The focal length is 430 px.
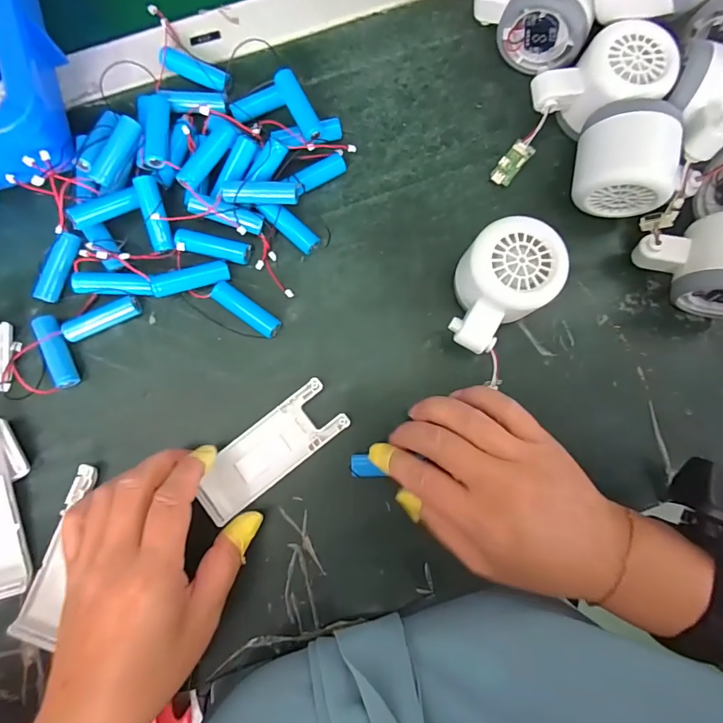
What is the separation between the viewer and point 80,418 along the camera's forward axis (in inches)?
11.49

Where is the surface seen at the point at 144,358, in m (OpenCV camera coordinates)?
(-0.150, -0.003, 0.296)

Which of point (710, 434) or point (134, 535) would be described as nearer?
point (134, 535)

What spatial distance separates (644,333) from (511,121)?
0.183m

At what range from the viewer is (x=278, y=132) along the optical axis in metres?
0.297

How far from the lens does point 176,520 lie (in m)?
0.232

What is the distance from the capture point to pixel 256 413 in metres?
0.293

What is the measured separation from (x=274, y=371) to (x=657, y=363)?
0.876 ft

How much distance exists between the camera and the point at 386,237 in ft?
1.013

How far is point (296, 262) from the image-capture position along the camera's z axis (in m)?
0.305

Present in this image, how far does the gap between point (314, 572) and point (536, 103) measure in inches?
13.71

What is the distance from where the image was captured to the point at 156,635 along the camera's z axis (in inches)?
8.45

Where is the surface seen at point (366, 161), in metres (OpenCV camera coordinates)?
(0.004, -0.149, 0.314)

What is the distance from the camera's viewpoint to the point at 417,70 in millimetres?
320

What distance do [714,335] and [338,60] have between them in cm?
33.8

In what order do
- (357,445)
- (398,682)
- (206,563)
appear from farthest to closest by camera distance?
1. (357,445)
2. (206,563)
3. (398,682)

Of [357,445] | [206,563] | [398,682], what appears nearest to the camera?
[398,682]

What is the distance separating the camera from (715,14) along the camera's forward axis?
287 mm

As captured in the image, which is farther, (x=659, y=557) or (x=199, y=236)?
(x=199, y=236)

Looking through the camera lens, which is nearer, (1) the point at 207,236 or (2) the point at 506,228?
(2) the point at 506,228

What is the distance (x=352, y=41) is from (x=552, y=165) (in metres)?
0.180

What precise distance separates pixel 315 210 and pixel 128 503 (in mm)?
221

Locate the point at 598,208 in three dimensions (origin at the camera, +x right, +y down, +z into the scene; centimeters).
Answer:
(16.6, -10.8, 30.0)
